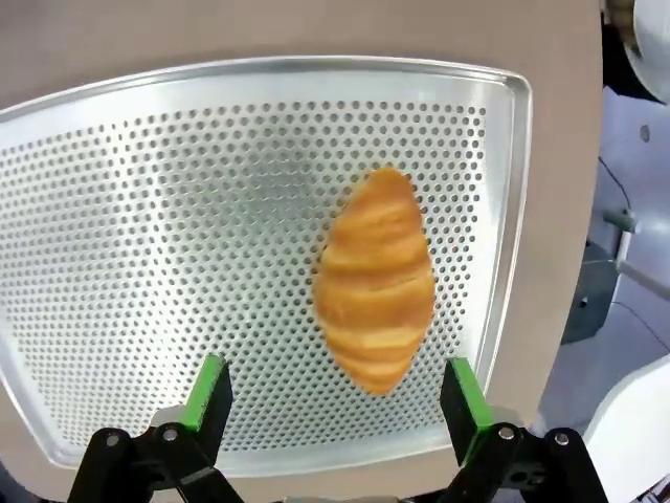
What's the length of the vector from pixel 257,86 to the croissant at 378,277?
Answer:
121 millimetres.
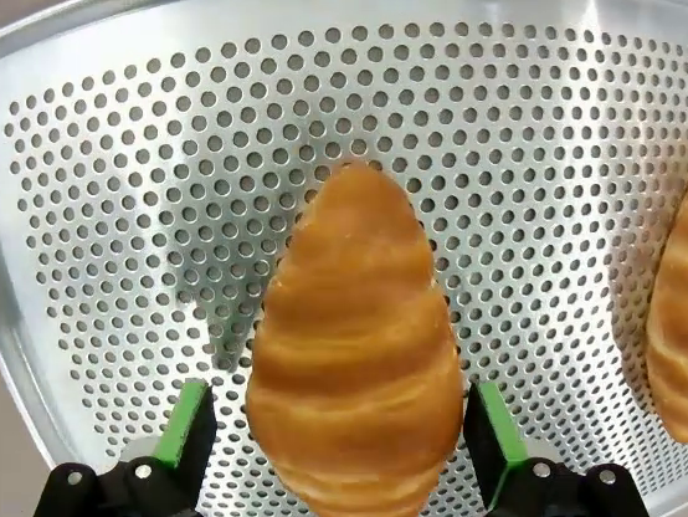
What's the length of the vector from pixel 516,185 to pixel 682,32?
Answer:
103 millimetres.
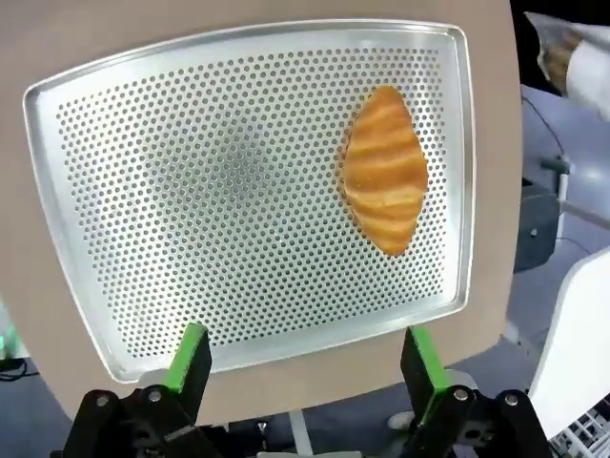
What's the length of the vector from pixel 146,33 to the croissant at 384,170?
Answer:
225 millimetres.
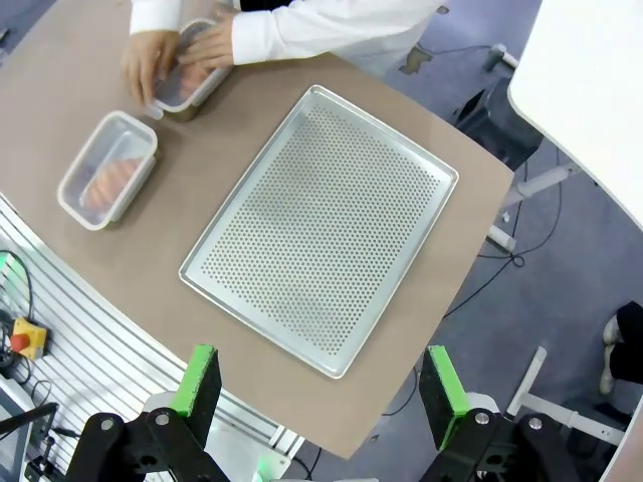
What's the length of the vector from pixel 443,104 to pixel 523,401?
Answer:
1464 millimetres.
